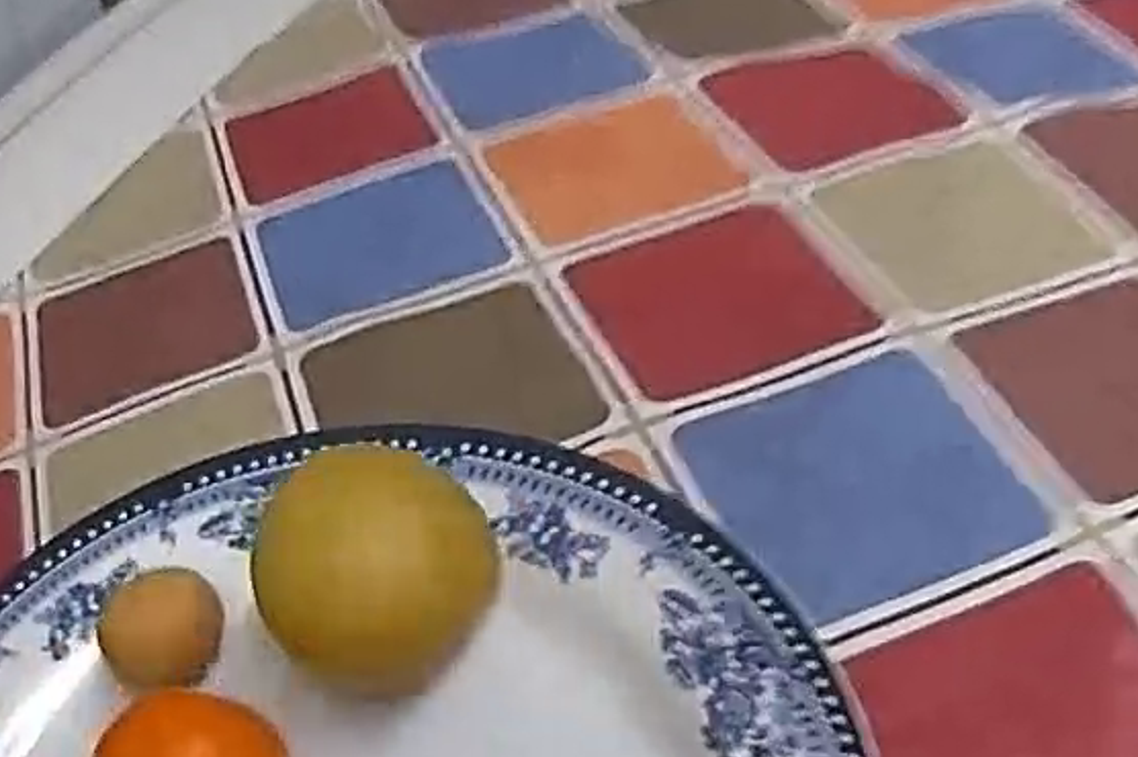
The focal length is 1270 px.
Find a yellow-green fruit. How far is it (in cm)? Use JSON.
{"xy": [373, 551], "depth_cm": 23.6}
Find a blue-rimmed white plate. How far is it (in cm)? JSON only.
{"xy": [635, 735], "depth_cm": 24.5}
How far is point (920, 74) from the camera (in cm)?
40.4
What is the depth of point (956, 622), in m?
0.259
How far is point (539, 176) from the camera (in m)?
0.384
